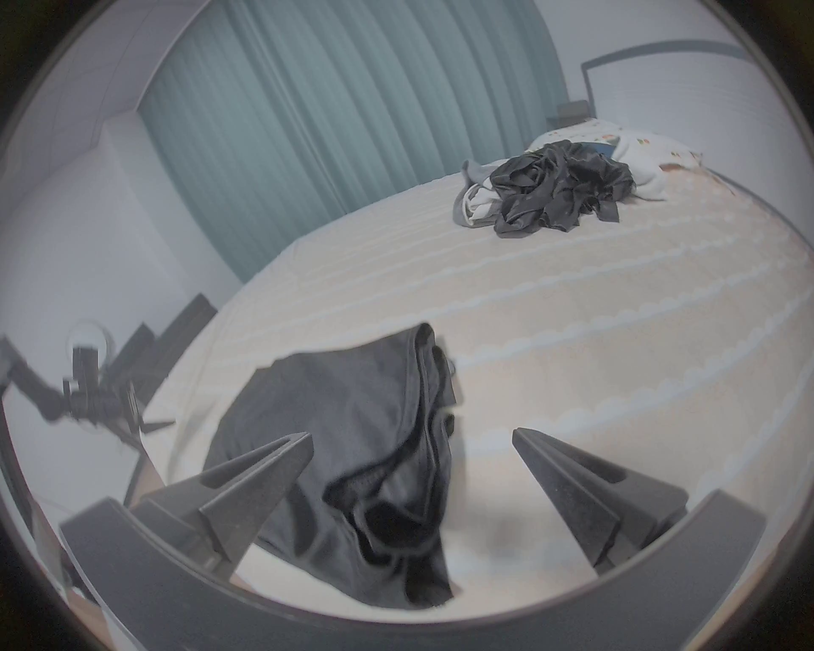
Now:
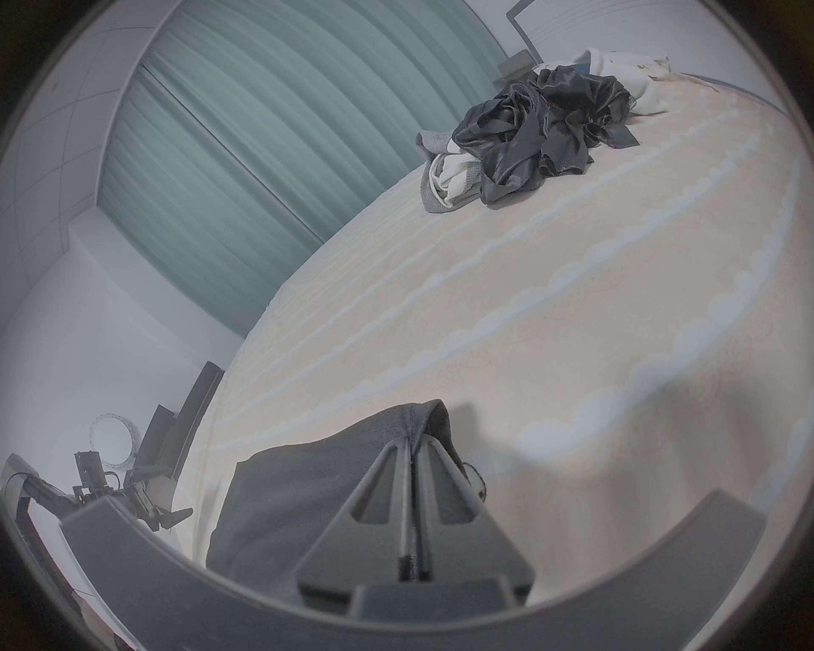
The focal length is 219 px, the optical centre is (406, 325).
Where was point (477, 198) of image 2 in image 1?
[491, 225]
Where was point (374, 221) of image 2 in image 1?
[405, 211]
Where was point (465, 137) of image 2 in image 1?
[497, 181]
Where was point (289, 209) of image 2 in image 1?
[324, 172]
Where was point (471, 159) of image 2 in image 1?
[496, 197]
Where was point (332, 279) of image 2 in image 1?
[360, 249]
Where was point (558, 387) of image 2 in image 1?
[500, 333]
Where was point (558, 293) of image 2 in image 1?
[515, 295]
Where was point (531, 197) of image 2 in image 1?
[526, 237]
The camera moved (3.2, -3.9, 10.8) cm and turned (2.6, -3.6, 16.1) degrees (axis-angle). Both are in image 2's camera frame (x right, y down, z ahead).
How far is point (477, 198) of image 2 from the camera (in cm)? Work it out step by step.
In image 1: (491, 225)
Lens distortion: too large to triangulate
Estimated depth ≈ 26.7 cm
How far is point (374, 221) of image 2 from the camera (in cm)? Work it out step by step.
In image 1: (405, 211)
Lens distortion: too large to triangulate
Estimated depth ≈ 62.0 cm
